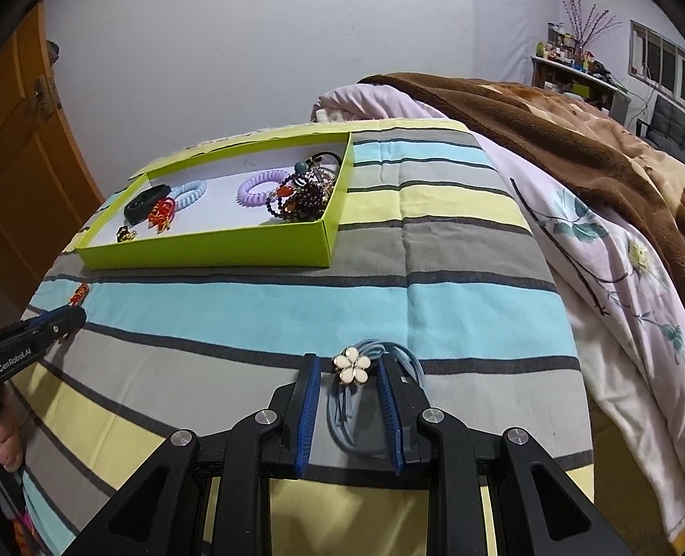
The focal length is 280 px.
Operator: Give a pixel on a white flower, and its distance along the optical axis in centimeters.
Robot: (353, 367), 11.3 cm
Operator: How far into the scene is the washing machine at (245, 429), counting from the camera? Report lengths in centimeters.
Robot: I don't see the washing machine anywhere in the frame.
